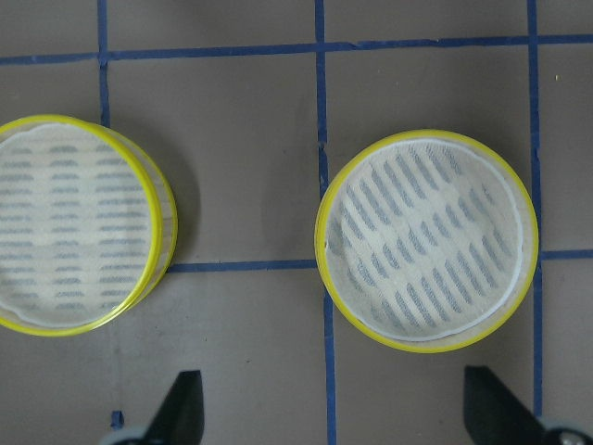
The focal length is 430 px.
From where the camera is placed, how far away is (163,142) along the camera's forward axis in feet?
1.583

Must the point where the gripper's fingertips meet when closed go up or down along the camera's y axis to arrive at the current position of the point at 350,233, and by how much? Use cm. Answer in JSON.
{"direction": "up", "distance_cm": 4.6}

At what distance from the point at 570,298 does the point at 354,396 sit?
0.270 meters

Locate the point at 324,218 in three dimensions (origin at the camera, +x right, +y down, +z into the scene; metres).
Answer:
(0.026, -0.004, 0.434)

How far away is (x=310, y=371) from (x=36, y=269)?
32.1 centimetres

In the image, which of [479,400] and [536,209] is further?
[536,209]

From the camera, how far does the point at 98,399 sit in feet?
1.630

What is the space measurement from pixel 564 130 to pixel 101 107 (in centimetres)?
51.9

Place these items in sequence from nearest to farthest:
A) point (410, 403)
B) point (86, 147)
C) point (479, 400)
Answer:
point (479, 400)
point (86, 147)
point (410, 403)

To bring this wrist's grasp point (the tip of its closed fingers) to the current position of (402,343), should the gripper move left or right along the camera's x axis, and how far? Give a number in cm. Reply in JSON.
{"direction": "right", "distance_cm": 9.3}

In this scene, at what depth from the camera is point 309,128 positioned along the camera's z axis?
48.2 cm

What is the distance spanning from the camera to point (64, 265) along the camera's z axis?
1.521ft

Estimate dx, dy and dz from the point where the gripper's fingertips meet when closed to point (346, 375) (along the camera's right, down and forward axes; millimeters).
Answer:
(43, 117, 334)

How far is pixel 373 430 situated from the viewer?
496 millimetres

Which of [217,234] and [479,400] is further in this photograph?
[217,234]

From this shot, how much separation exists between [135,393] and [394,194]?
1.215 feet

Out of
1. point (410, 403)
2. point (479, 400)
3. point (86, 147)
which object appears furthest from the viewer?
point (410, 403)

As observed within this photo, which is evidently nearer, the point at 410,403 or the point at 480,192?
the point at 480,192

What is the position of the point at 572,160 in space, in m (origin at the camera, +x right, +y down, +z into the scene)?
(0.307, -0.069, 0.482)

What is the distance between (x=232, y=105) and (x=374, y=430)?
1.327 ft

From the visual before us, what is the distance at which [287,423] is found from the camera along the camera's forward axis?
49.6 centimetres

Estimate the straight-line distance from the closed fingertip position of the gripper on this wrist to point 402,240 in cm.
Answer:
32.3

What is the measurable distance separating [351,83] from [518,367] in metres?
0.374

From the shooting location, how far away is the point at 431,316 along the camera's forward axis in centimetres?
46.7

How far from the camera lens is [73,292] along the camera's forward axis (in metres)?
0.464

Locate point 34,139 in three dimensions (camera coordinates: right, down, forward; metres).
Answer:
(-0.279, -0.088, 0.454)

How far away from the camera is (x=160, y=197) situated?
44.3 cm
